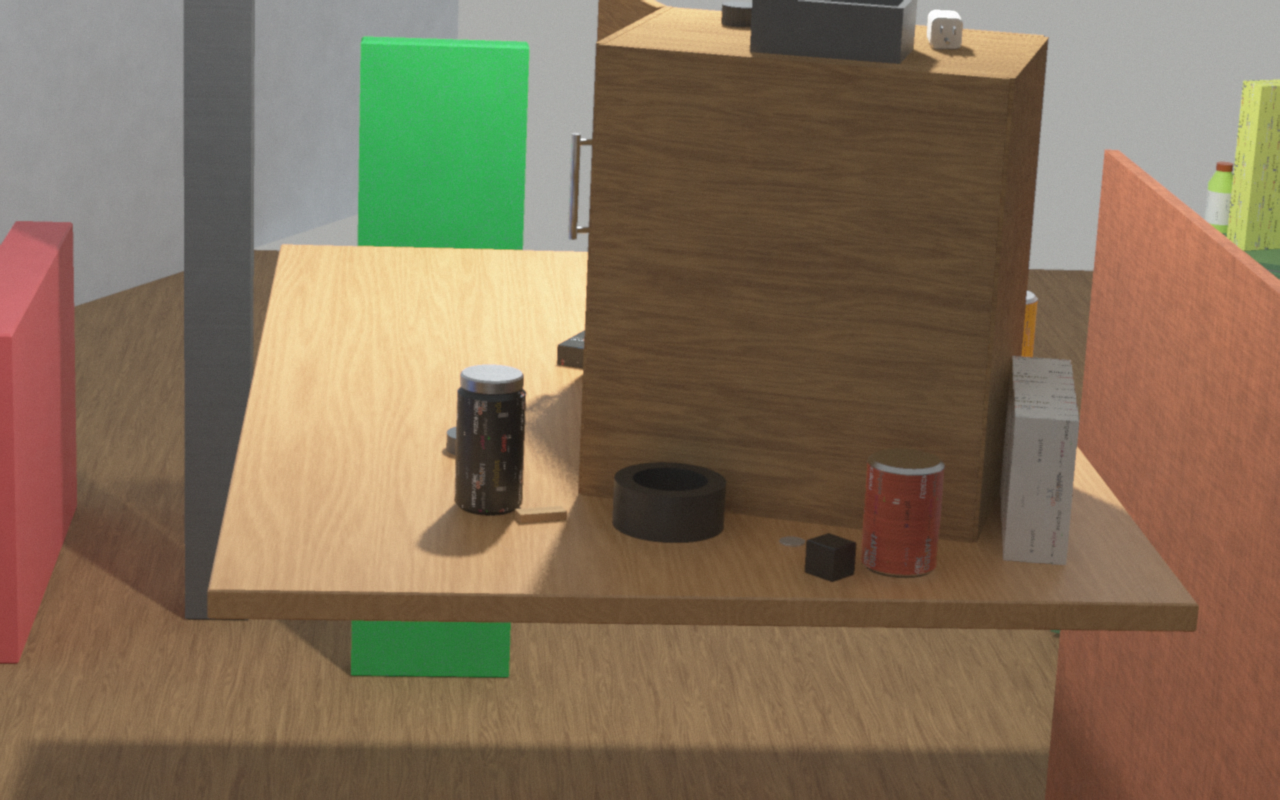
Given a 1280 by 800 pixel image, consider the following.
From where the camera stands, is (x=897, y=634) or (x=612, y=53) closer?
(x=612, y=53)

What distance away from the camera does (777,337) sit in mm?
2757

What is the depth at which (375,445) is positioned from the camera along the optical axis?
9.803 feet

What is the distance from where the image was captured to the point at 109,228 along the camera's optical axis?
692.2cm

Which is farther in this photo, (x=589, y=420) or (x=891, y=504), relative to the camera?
(x=589, y=420)

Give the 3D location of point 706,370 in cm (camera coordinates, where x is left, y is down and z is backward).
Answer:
(-6.7, -3.0, -278.5)

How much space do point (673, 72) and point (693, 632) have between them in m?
2.282

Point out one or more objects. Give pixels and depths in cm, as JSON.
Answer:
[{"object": "plug", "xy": [945, 30], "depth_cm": 278.1}]

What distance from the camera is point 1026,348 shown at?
3.305m

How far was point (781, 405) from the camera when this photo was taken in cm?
277.4

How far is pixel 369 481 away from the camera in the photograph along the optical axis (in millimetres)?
2867

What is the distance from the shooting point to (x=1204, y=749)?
11.122 ft

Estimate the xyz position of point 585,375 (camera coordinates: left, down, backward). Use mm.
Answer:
(56, -25, -2823)

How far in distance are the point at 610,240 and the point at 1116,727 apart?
4.536 ft

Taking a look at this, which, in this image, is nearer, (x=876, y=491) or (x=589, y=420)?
(x=876, y=491)

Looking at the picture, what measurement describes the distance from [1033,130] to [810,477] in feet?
1.417

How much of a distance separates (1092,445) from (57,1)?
347.3cm

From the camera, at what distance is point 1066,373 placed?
283.1 centimetres
